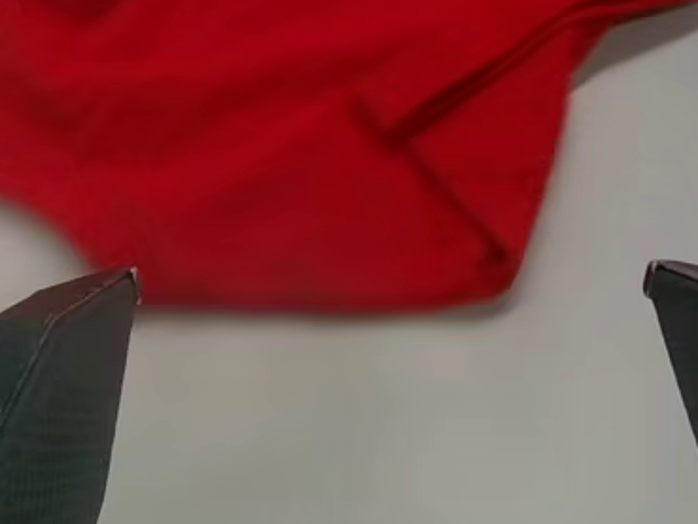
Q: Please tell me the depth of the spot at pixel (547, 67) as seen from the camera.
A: 0.228 m
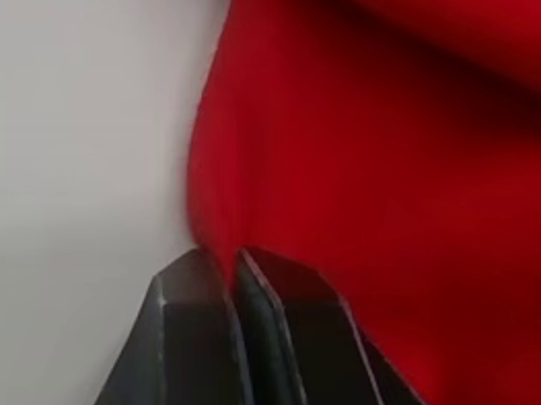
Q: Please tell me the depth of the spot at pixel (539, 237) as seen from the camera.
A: 0.104 m
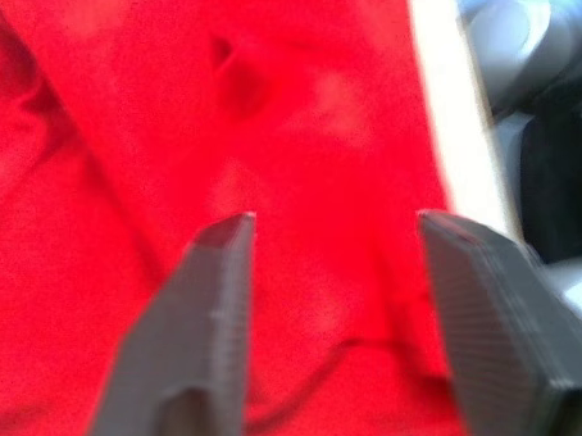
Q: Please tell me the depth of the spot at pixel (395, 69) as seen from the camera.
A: 0.168 m
